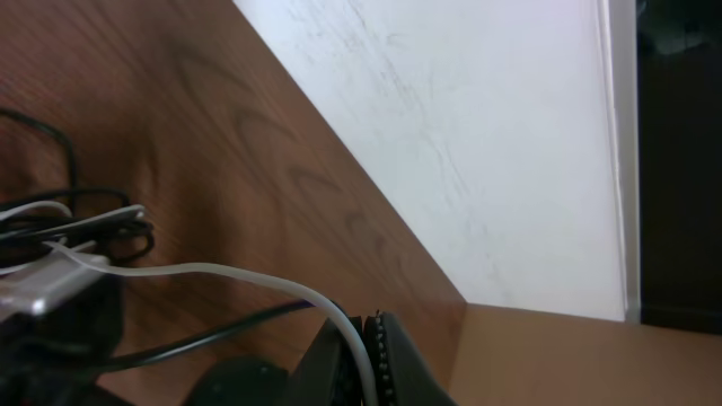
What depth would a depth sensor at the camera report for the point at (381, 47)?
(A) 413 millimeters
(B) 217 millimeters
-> A
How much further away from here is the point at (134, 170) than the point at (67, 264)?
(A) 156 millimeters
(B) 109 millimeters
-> A
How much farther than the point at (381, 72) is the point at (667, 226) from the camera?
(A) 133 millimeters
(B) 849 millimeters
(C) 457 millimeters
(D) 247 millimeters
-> A
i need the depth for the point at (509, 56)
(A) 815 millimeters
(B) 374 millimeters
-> B
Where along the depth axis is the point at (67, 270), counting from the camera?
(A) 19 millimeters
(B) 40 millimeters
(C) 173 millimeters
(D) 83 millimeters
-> C
